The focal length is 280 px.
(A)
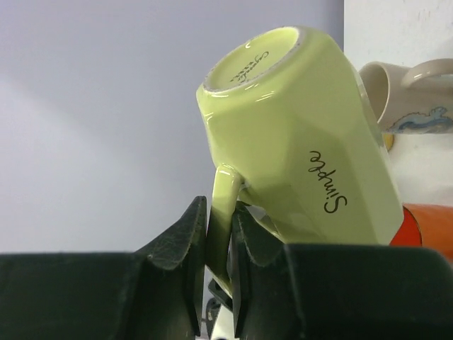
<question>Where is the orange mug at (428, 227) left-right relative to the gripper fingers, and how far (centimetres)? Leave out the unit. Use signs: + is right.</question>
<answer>+25.2</answer>
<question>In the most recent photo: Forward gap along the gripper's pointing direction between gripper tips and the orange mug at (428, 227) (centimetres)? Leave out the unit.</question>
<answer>8.1</answer>
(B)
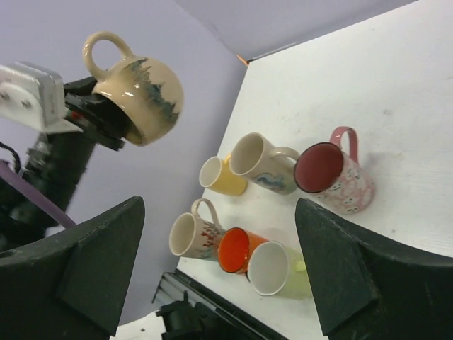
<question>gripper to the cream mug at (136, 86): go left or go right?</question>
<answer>left</answer>
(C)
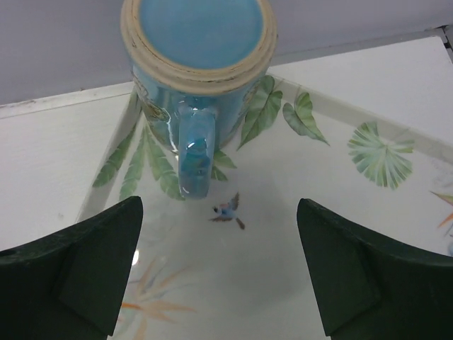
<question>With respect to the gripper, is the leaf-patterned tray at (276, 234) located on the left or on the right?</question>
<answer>right</answer>
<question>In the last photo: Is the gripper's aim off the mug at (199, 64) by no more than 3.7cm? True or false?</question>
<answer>False</answer>
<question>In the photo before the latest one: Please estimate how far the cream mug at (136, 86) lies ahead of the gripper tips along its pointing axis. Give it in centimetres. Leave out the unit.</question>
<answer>18.4</answer>
